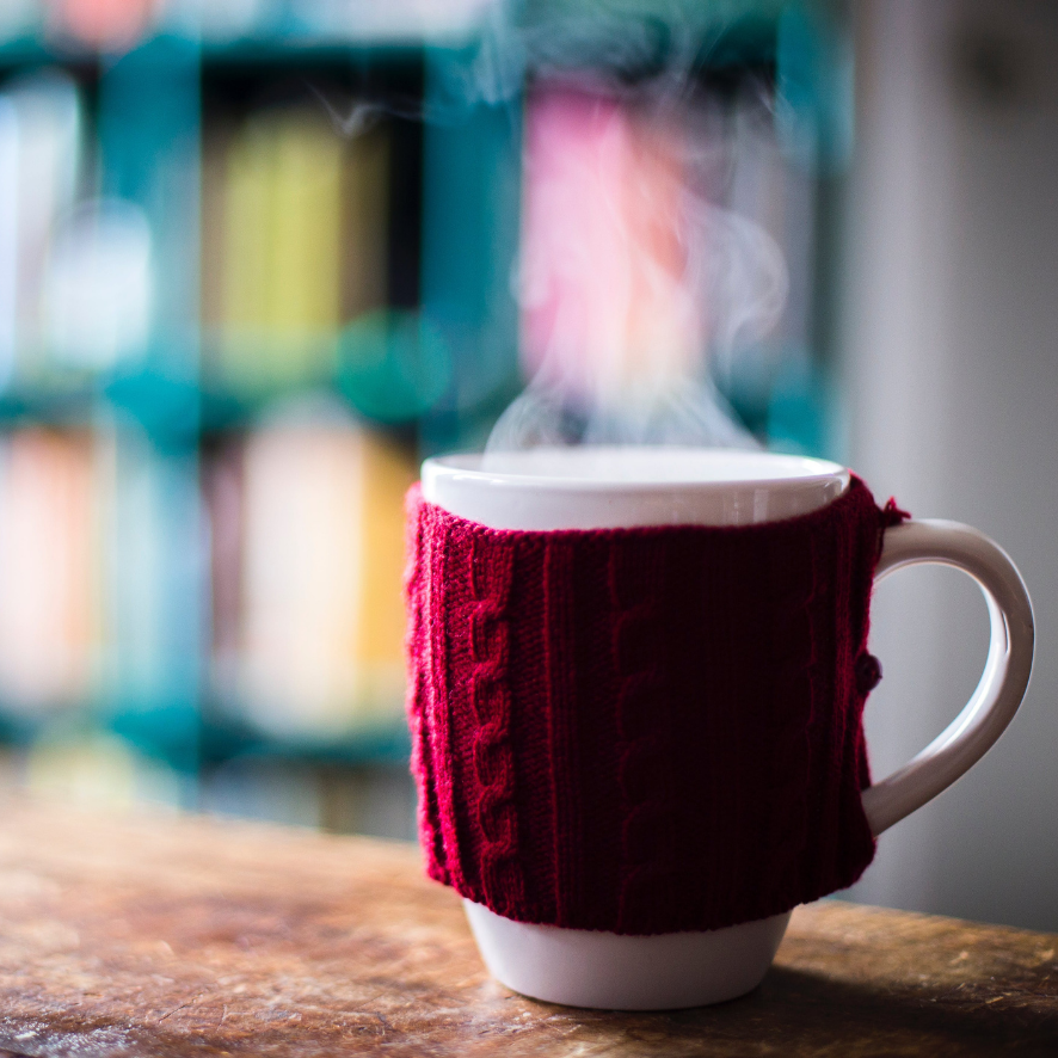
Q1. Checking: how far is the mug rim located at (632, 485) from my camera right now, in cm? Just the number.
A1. 34.6

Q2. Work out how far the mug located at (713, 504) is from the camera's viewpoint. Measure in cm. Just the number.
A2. 34.8

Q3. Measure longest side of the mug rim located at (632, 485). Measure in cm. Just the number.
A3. 8.4

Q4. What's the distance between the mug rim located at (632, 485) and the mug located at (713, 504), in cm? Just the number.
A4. 1.6

